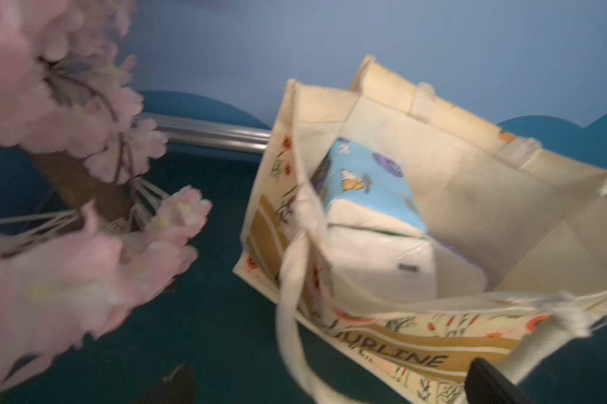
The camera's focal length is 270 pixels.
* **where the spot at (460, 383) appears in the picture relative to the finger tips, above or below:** below
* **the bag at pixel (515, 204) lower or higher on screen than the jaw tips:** higher
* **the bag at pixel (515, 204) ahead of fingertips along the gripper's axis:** 0.199 m
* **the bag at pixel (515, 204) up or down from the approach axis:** down
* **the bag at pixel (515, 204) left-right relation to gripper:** right
